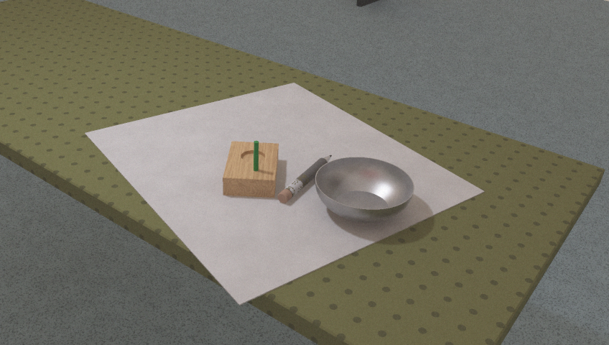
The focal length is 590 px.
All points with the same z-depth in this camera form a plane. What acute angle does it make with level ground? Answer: 59°
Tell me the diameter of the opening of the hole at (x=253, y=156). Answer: 3.4 cm
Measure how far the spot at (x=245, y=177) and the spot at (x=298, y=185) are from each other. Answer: 7.2 cm
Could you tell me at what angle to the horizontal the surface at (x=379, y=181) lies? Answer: 45°
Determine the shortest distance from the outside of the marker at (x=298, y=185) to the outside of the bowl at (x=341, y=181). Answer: 2.8 cm
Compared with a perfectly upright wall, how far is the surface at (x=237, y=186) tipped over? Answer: 0°
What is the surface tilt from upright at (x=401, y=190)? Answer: 36°
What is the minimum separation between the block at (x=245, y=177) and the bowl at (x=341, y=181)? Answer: 5.3 cm
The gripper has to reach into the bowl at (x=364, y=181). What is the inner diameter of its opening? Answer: 12.6 cm
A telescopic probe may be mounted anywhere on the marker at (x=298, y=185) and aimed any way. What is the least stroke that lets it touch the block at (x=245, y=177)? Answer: 0.8 cm
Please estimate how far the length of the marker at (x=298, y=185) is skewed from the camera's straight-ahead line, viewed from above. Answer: 28°
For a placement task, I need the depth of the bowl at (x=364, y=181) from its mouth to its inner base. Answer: 3.8 cm
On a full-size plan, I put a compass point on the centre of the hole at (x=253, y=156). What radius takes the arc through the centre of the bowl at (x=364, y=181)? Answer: 16.7 cm
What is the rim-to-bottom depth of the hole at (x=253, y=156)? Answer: 0.5 cm
